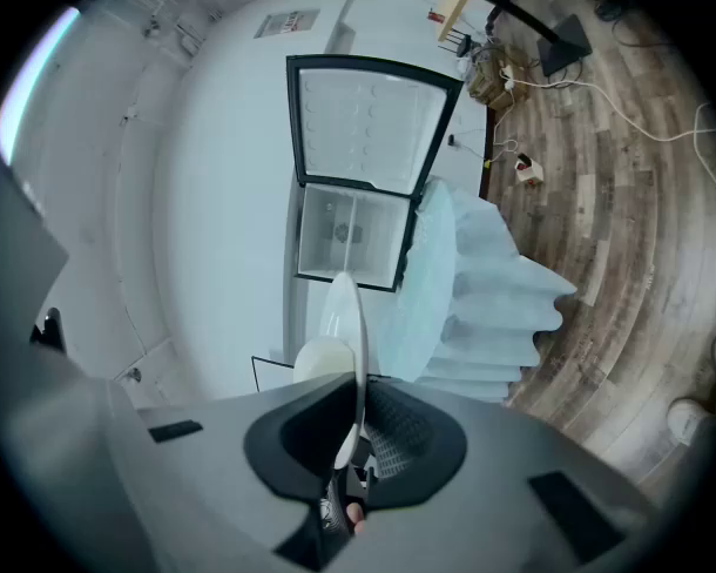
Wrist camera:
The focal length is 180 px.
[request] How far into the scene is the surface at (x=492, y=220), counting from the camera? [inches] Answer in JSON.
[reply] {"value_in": 14.6}
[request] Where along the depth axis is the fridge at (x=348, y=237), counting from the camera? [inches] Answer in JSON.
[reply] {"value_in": 34.2}
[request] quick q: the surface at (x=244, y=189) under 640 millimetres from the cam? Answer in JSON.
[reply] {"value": false}
